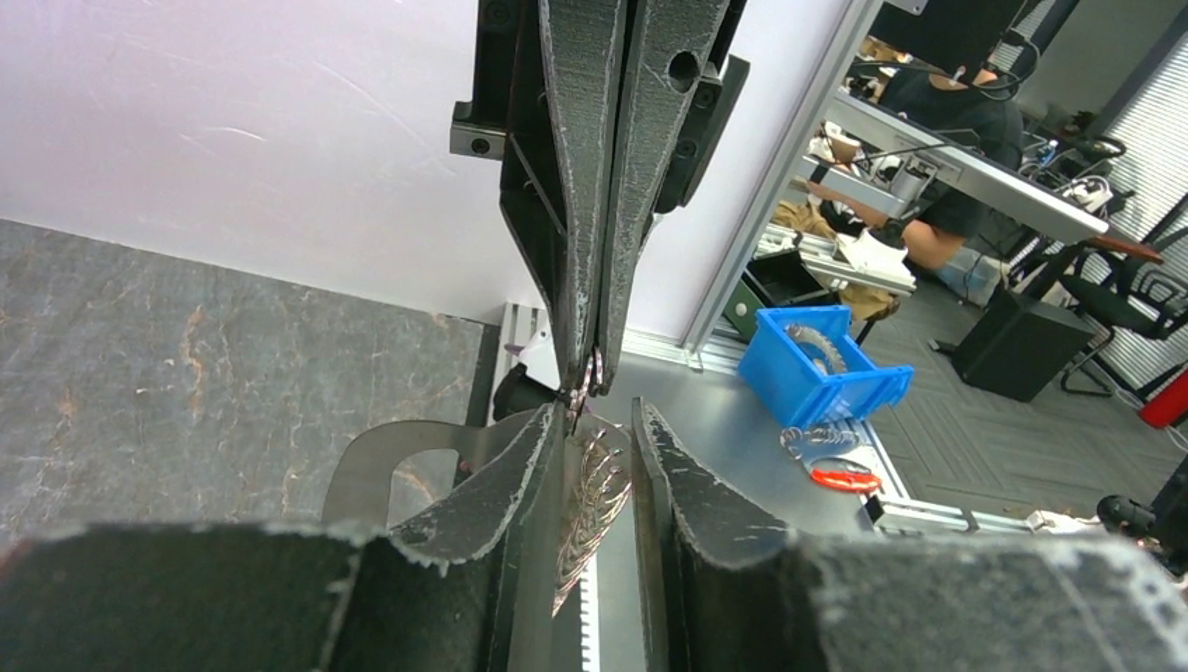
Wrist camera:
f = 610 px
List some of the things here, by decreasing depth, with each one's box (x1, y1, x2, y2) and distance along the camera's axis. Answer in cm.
- black office chair: [1061, 227, 1188, 396], 321.7 cm
- black computer tower: [951, 291, 1096, 402], 284.0 cm
- blue plastic bin: [738, 305, 913, 427], 88.1 cm
- clear plastic object: [780, 424, 864, 463], 85.8 cm
- red-handled tool: [806, 458, 881, 494], 82.9 cm
- black monitor: [870, 0, 1034, 84], 78.2 cm

